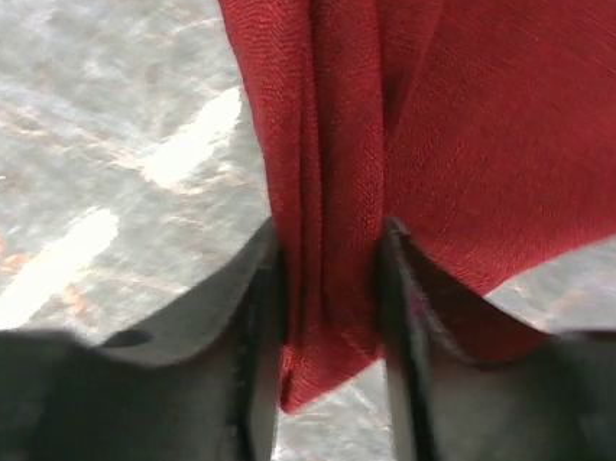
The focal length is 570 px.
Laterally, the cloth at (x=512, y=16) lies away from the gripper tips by 47 mm to the right.
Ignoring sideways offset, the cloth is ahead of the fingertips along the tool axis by 38 mm.
